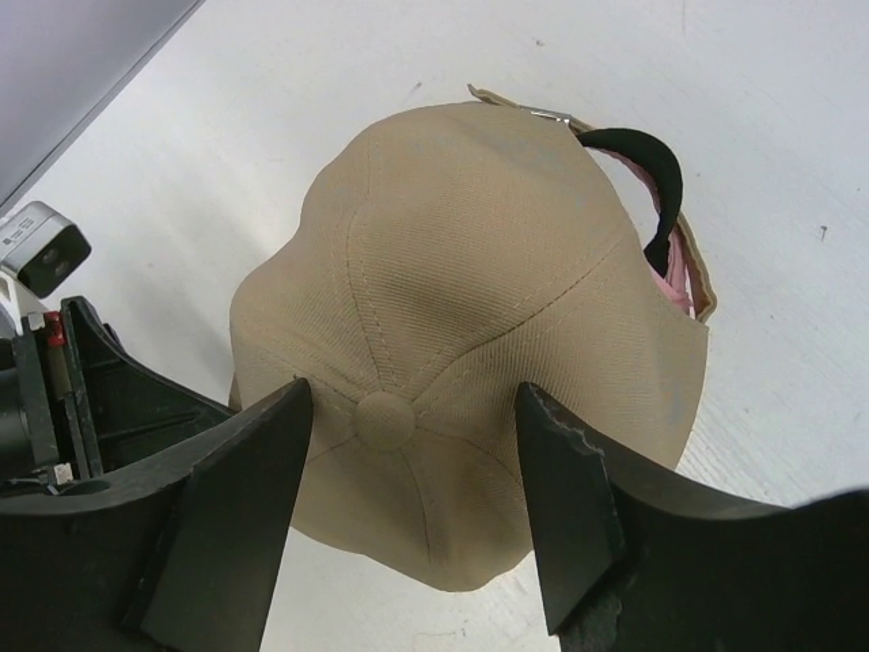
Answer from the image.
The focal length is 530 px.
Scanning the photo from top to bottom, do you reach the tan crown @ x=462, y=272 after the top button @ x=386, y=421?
no
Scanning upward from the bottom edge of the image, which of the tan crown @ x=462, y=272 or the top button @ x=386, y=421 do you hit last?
the tan crown
